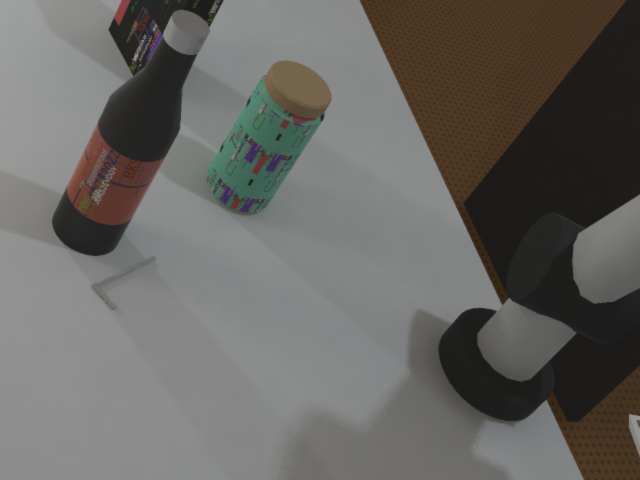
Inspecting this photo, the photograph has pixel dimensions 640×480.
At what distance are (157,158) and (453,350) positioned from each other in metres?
0.343

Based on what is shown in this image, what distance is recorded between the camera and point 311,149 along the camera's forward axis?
1214 mm

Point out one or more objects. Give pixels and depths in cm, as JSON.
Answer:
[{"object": "bottle", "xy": [129, 143], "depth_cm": 87.6}]

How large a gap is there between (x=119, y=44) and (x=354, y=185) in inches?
11.16

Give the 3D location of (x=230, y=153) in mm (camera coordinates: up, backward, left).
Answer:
(80, -1054, 83)

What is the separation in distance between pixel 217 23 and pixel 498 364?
1.692ft

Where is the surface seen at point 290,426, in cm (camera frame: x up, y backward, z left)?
(-15.3, -93.8, 2.4)

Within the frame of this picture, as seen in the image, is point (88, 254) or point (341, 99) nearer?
point (88, 254)

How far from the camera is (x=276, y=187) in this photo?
1.077 m

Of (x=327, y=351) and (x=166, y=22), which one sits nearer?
(x=327, y=351)

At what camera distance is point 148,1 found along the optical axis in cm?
112.1

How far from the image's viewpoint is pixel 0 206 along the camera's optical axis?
37.35 inches

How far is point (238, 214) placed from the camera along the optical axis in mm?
1086

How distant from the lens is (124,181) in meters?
0.902

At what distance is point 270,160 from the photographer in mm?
1039

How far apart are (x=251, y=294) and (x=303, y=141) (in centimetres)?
14.6

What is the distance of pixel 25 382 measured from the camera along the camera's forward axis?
844mm

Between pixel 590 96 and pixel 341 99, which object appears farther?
pixel 590 96
